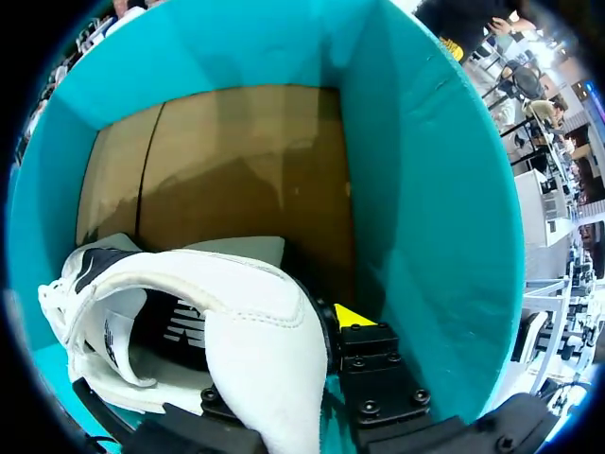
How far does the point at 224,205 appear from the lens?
15.3 cm

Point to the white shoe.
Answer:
(247,313)

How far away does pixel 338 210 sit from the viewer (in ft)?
0.553

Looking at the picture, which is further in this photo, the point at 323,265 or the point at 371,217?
the point at 323,265

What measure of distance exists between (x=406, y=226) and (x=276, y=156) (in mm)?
124

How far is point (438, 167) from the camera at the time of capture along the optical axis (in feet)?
0.234

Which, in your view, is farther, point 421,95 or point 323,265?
point 323,265

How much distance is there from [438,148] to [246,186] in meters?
0.143

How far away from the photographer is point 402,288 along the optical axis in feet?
0.335

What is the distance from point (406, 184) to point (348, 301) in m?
0.107

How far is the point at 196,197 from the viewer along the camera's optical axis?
149 millimetres

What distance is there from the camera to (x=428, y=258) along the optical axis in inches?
3.20

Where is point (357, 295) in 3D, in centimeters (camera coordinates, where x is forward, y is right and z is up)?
(16.1, 3.5, -5.4)

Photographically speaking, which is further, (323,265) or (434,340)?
(323,265)

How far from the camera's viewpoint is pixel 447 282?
0.224 feet

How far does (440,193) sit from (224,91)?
0.226 metres

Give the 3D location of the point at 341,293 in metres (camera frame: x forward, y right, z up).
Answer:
(0.161, 0.021, -0.051)

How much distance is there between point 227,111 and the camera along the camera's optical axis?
0.525 ft
